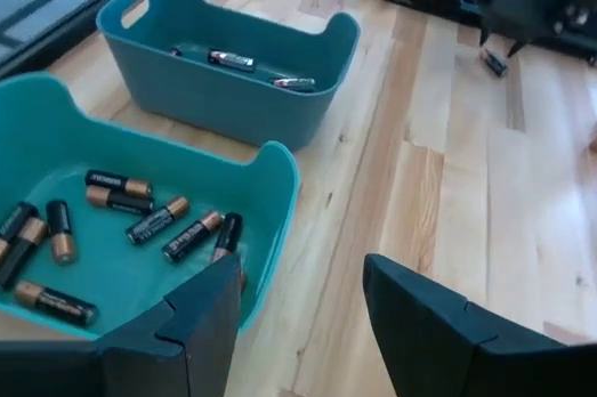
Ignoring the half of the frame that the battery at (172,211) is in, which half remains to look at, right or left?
right
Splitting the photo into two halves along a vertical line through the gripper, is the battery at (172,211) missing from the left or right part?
right
